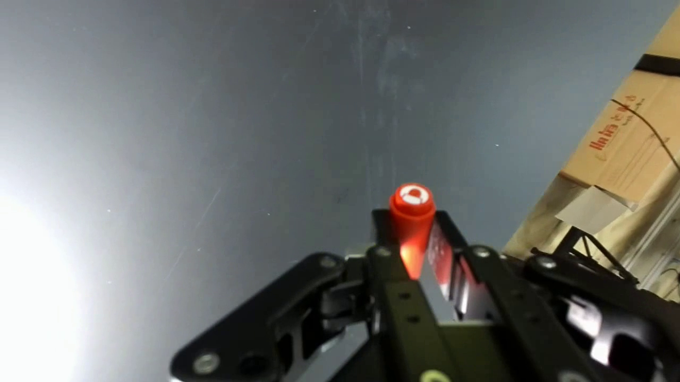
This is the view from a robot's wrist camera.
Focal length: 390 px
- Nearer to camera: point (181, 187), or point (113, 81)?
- Point (113, 81)
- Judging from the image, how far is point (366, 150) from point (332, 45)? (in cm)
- 10.5 cm
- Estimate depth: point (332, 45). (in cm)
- 32.7 cm
